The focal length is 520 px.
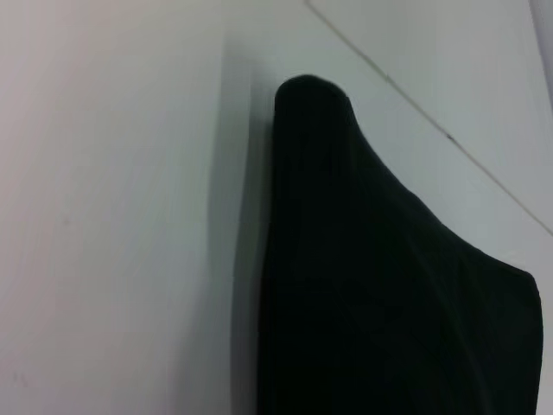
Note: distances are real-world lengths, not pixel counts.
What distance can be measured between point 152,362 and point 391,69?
0.30 meters

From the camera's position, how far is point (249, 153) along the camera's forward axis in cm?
24.3

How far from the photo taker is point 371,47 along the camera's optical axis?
37.8 centimetres

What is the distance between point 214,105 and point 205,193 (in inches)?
1.71

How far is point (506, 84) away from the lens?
0.66 m

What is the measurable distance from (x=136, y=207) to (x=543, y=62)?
899mm

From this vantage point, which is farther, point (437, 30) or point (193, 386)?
point (437, 30)

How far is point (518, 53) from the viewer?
75.9 cm

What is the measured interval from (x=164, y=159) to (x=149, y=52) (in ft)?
0.15

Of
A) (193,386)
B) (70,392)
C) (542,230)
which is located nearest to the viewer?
(70,392)

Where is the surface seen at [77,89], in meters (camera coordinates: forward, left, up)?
(0.180, 0.066, 0.041)

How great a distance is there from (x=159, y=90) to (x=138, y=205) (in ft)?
0.17

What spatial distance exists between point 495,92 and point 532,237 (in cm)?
17.0

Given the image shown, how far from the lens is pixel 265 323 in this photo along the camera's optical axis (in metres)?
0.22

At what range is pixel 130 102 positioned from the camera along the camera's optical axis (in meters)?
0.20

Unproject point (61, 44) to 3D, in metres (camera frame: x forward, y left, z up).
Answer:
(0.180, 0.071, 0.056)

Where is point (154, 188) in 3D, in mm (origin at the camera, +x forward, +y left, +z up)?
(195, 43, 8)

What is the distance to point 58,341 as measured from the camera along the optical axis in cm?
15.4

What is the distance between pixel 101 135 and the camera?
0.601 ft

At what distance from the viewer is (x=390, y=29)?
1.355 ft

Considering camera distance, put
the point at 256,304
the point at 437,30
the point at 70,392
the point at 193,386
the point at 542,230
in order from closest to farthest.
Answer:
the point at 70,392 < the point at 193,386 < the point at 256,304 < the point at 437,30 < the point at 542,230

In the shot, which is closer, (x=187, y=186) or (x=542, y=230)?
(x=187, y=186)

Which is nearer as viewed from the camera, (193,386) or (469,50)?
(193,386)
